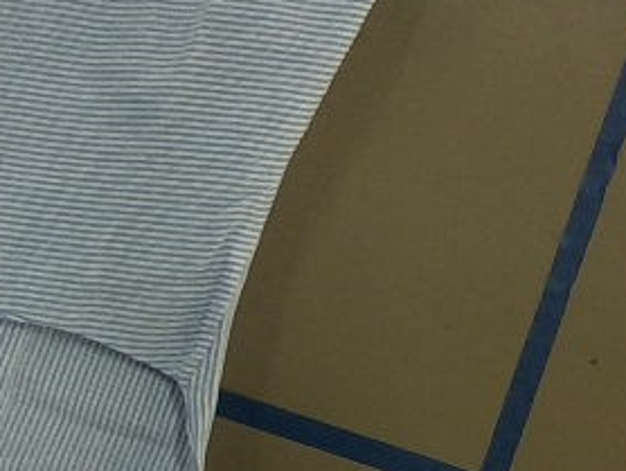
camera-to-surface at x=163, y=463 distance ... 370 millimetres
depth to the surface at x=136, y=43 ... 368 millimetres
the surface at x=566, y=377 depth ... 377 millimetres
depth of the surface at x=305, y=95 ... 364 millimetres
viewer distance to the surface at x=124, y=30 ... 369 millimetres
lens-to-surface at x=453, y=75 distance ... 377 millimetres
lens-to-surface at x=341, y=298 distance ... 374 millimetres
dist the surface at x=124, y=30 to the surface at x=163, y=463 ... 154 millimetres
